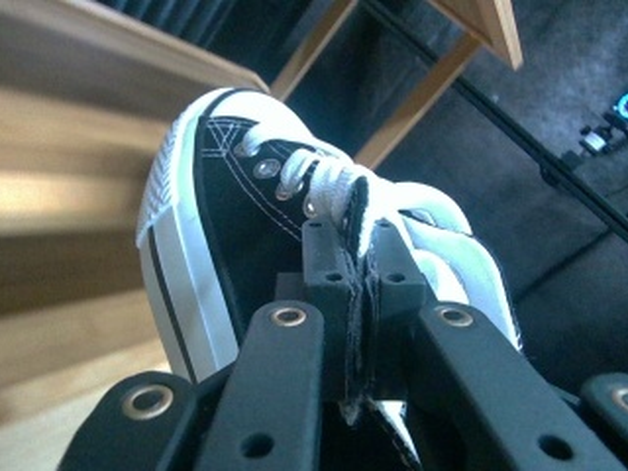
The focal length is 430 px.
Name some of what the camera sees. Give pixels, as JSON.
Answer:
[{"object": "sneaker", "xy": [214, 197]}]

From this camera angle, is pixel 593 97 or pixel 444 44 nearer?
pixel 593 97

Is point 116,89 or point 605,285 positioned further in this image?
point 605,285

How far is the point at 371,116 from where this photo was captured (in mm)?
1449

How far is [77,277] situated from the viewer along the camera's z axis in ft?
1.204

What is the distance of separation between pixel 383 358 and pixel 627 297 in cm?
138.1

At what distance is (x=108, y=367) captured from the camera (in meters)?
0.323

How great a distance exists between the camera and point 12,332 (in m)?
0.297

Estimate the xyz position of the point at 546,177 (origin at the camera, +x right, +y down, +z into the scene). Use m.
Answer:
(0.663, -0.165, 1.221)

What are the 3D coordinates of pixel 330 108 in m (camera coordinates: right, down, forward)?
(0.058, -0.449, 1.507)

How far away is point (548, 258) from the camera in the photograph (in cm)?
125.7

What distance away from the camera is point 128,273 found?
1.339 ft

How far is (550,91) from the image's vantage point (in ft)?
3.995

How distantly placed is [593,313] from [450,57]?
111.5 cm

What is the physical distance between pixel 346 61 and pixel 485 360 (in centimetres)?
155.1

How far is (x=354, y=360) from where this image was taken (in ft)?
0.279

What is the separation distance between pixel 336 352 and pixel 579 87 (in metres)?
1.392

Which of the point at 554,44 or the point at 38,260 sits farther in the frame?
the point at 554,44
